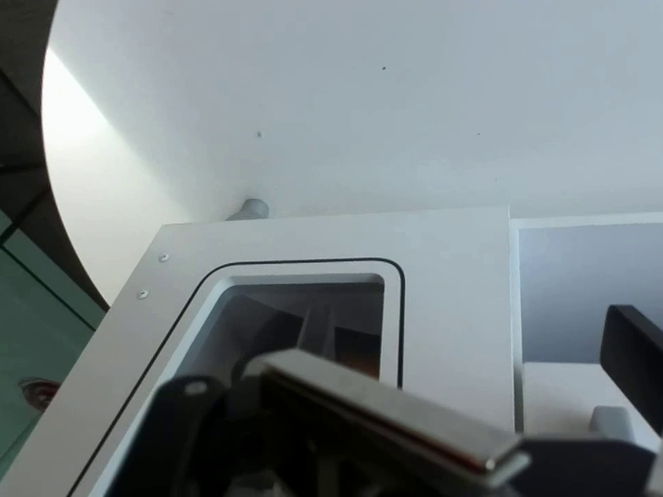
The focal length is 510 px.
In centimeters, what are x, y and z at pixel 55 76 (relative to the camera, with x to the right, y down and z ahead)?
(-20.3, -12.8, 39.6)

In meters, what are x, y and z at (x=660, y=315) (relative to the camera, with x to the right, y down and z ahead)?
(0.229, 0.047, 0.334)

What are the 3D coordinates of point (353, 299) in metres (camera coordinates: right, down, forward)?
(0.014, 0.032, 0.315)

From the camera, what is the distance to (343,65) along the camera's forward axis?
333 mm

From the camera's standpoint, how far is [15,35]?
1338 millimetres

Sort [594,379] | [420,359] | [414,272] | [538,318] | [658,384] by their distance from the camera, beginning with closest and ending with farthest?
[658,384] → [594,379] → [420,359] → [414,272] → [538,318]

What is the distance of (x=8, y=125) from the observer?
1565 mm

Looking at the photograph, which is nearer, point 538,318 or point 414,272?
point 414,272

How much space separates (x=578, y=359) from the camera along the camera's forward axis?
39.1 cm

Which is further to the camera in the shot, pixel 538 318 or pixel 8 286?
pixel 8 286

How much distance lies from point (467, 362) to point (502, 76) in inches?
7.19

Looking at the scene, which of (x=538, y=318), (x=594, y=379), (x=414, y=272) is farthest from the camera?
(x=538, y=318)

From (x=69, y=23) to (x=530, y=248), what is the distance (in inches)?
13.45

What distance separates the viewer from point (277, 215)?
452 millimetres

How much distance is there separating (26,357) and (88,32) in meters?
1.61

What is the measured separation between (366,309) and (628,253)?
0.17 metres

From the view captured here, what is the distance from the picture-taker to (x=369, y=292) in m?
0.31

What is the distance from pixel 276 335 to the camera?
36.8 centimetres

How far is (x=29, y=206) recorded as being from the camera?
5.022 feet

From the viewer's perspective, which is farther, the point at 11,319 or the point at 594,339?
the point at 11,319

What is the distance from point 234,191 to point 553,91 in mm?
263

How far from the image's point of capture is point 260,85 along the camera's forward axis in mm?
359

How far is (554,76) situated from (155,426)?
11.77 inches
